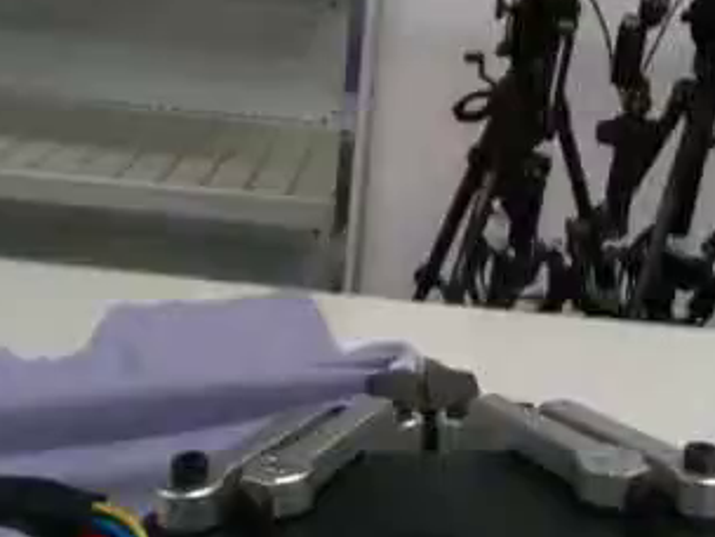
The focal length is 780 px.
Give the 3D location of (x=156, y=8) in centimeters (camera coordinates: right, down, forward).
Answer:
(-33.4, -43.3, 129.1)

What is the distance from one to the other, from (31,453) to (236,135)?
0.874 meters

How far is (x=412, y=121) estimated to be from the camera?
1.386 m

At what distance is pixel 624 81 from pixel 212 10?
2.221 ft

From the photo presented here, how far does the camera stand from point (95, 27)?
1312 millimetres

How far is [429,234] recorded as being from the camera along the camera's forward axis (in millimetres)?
1450

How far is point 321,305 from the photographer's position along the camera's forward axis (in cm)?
61.8

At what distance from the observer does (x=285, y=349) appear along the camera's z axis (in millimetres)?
548

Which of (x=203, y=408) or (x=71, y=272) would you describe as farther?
(x=71, y=272)

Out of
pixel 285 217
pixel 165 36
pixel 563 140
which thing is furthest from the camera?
pixel 165 36

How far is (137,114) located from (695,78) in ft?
2.949

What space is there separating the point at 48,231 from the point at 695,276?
1094mm

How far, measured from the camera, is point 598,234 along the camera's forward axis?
111.4 cm

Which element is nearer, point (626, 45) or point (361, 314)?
point (361, 314)

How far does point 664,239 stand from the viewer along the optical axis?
1.120 metres

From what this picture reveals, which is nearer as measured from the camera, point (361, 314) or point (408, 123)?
point (361, 314)

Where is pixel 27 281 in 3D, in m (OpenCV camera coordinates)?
(-0.255, 0.009, 0.618)

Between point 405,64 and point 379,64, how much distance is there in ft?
0.225

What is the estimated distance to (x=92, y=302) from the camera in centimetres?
59.5

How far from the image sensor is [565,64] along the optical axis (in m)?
0.944

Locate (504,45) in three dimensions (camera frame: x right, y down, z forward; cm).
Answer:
(20.9, -31.6, 108.2)

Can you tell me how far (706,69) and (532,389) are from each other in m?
0.754

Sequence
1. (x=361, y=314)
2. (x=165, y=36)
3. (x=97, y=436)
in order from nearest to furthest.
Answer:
(x=97, y=436)
(x=361, y=314)
(x=165, y=36)
